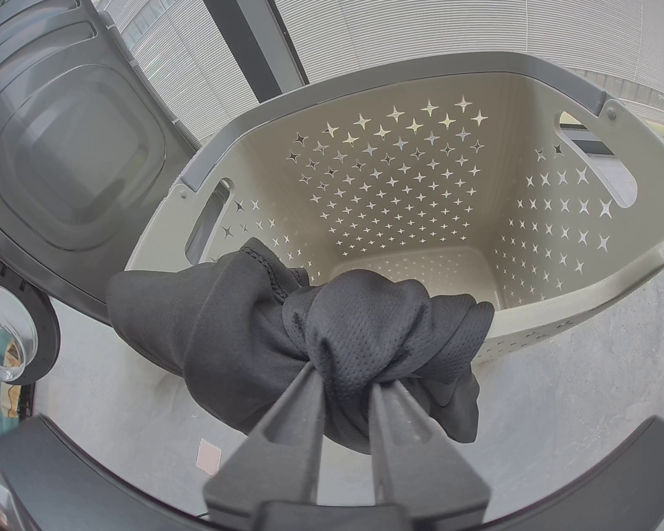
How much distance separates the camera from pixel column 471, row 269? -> Around 38.1cm.
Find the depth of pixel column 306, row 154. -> Around 27.3cm.
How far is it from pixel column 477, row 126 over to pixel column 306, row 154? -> Around 22.1cm.
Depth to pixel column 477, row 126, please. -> Around 20.4cm.
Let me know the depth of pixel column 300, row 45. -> Around 39.8cm.
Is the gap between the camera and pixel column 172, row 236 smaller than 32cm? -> Yes.
